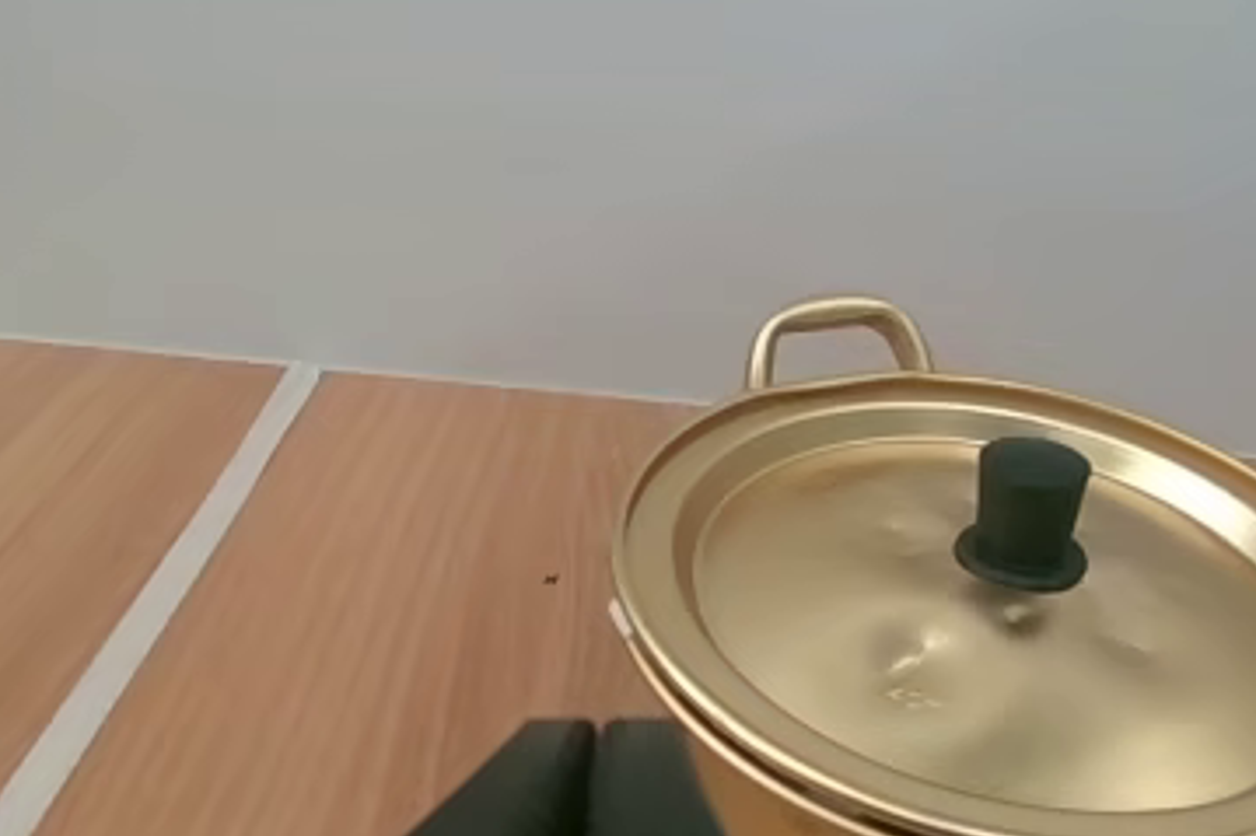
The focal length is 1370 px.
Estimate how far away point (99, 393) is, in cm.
46.1
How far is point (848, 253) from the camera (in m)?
0.469
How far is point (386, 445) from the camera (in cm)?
45.1
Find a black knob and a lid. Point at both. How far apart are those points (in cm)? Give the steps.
Black knob: at (1016, 547), depth ≈ 27.8 cm
Lid: at (998, 617), depth ≈ 27.0 cm
Gap across the image ≈ 1.4 cm
Depth gap = 27.8 − 27.0 = 0.8 cm
Straight-line distance = √(gap across the image² + depth gap²) = √(1.4² + 0.8²) = 1.6 cm
